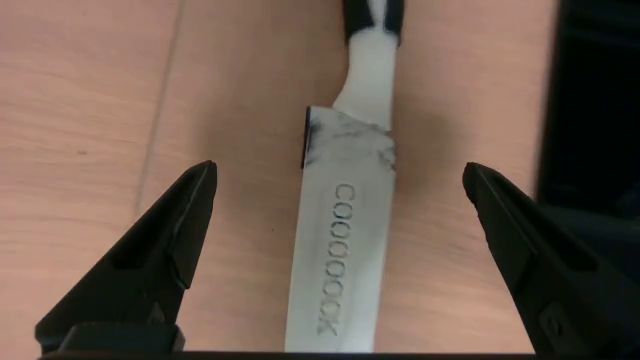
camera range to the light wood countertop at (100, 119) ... 17.5 cm.
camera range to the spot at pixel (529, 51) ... 18.9 cm.
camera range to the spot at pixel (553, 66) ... 18.9 cm.
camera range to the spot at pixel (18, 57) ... 17.5 cm.
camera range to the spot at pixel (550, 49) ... 19.0 cm.
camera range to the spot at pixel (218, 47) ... 18.3 cm.
